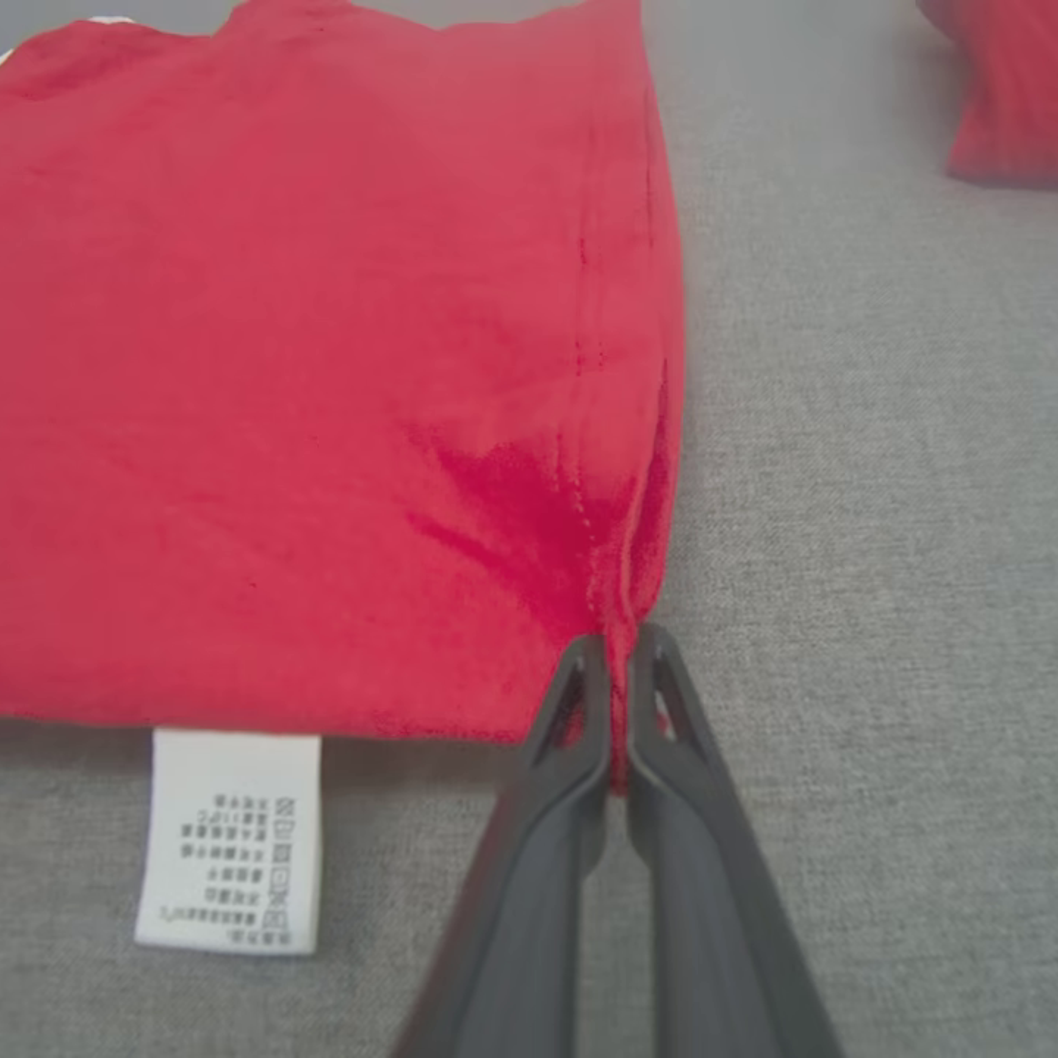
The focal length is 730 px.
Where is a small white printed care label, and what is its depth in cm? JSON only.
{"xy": [234, 839], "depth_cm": 10.2}
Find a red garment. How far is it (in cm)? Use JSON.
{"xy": [175, 321], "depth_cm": 16.7}
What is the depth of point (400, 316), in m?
0.161
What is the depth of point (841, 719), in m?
0.120
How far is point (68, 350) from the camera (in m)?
0.163
